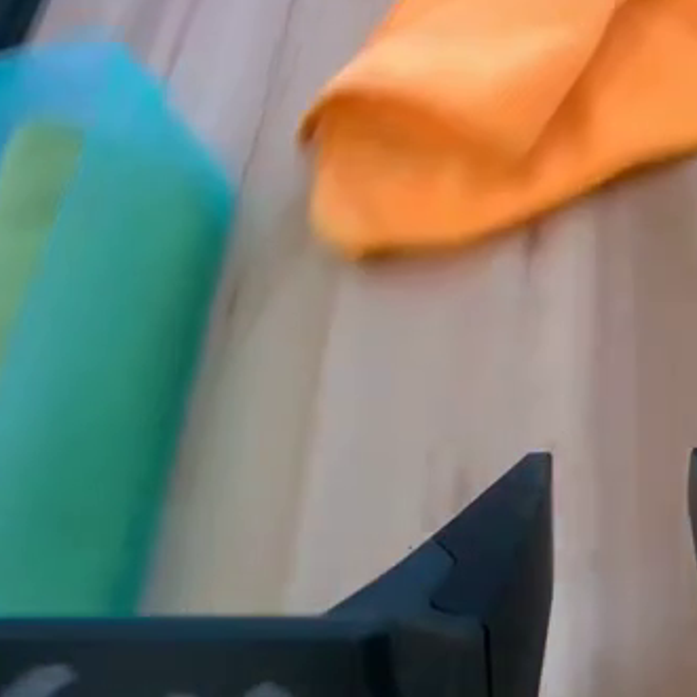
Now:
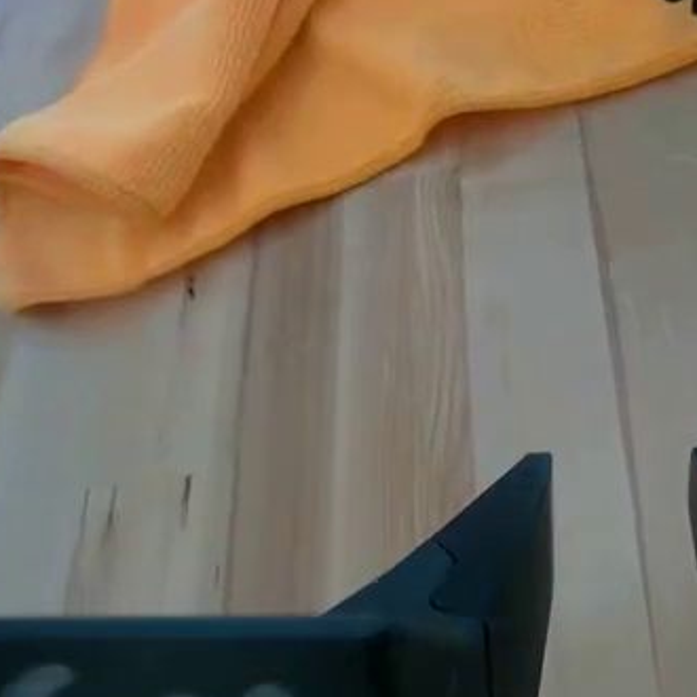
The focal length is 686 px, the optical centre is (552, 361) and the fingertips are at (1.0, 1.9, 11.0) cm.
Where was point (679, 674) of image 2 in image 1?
out of view
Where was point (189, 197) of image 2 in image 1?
[539, 143]
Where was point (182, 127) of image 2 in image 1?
[534, 65]
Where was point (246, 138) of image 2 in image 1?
[602, 83]
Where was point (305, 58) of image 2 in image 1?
out of view
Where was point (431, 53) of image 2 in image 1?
out of view
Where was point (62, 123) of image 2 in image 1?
[406, 58]
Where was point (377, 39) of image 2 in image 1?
out of view
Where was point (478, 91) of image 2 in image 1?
out of view
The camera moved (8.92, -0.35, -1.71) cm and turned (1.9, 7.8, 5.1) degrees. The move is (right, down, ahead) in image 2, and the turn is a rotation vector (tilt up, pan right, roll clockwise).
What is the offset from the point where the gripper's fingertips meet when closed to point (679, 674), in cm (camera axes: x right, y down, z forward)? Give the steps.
Match in image 1: out of view, so can't triangulate
Depth by eye ≈ 16.8 cm
Right of the camera = (x - centre x) * depth / focal length = (679 - 552) * 16.8 / 686 = 3.1 cm
Down from the camera = (y - centre y) * depth / focal length = (674 - 361) * 16.8 / 686 = 7.7 cm
Offset = (right, down, depth) - fingertips = (3.1, 7.7, 16.8) - (1.0, 1.9, 11.0) = (2.1, 5.8, 5.8) cm
If I closed now, would that point be between the fingertips? no
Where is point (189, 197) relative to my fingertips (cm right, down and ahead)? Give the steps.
Match in image 1: (539, 143)
Lens distortion: small
Corrected for the turn = (539, 143) rotated by (-1.9, -7.8, -5.1) degrees = (427, 171)
Shift in x = 427 - 189 = 238 px
Pixels from centre = 427 - 552 = -125 px
Depth = (focal length * move right - pixels from centre * move ahead) / shift = (686 * 8.92 - (-125) * (-1.71)) / 238 = (6119.12 - 213.75) / 238 = 5905.37 / 238 = 24.8 cm
Right of the camera ≈ -13.3 cm
Down from the camera ≈ -6.0 cm
Offset = (right, down, depth) - fingertips = (-13.3, -6.0, 24.8) - (1.0, 1.9, 11.0) = (-14.3, -7.9, 13.8) cm
If I closed now, would that point be between the fingertips? no
